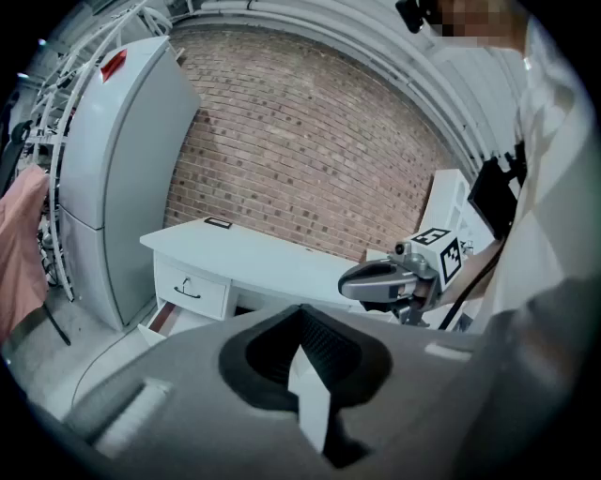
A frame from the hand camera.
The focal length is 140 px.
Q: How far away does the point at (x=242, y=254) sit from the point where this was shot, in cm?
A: 57.1 cm.
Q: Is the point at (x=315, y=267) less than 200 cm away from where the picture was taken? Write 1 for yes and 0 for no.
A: 1
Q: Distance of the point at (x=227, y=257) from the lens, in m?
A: 0.500 m.
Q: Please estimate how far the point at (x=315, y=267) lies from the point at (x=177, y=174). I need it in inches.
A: 44.5 in.
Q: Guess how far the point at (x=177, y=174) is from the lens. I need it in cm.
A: 77.4 cm.
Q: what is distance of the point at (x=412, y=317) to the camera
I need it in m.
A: 0.172 m.
